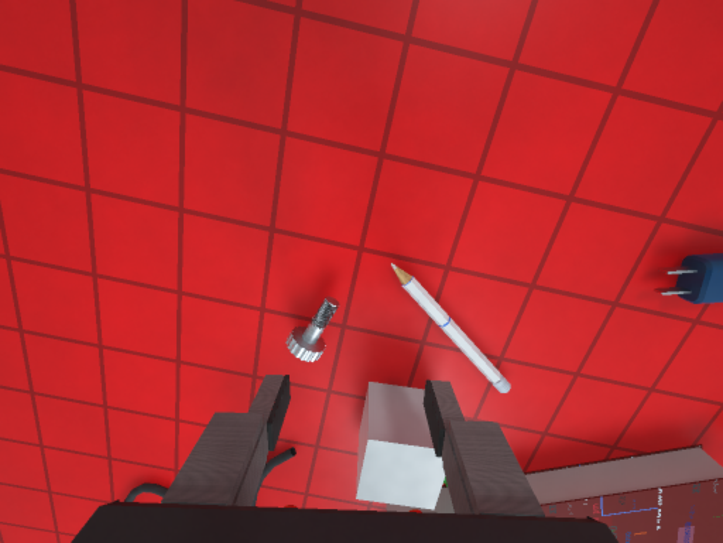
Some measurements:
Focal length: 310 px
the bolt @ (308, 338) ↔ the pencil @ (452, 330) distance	3.5 inches
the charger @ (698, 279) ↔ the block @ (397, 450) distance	7.6 inches
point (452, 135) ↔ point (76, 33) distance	7.7 inches
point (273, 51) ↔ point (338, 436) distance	9.8 inches
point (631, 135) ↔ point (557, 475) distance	9.3 inches
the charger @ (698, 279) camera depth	6.8 inches
